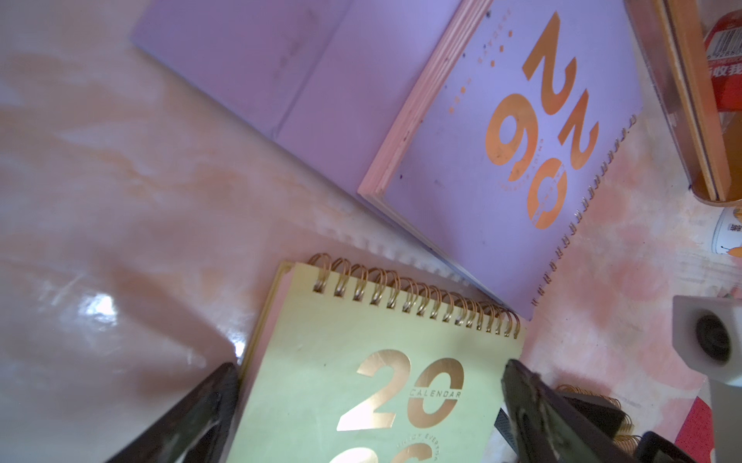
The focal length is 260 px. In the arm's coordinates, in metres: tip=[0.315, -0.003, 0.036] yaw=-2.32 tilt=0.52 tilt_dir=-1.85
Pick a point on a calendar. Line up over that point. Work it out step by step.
Calendar: at (361, 381)
Where the gripper would land: (354, 354)
Error right in the picture ≈ 0.002 m
Error up in the picture ≈ -0.012 m
Picture right, in the arm's axes = (cos(yaw), sin(yaw)) = (cos(-2.32), sin(-2.32)) = (-0.681, -0.732)
Picture up, in the arm's axes = (-sin(yaw), cos(yaw)) = (0.732, -0.681)
Move = error right × picture right + error up × picture up = 0.002 × (-0.681, -0.732) + (-0.012) × (0.732, -0.681) = (-0.010, 0.007) m
Target = tip + move = (0.315, -0.003) + (-0.010, 0.007) = (0.305, 0.004) m
Distance to move = √((-0.010)² + 0.007²) = 0.012 m
Lined up already (within 0.02 m)? 0.012 < 0.02, so yes
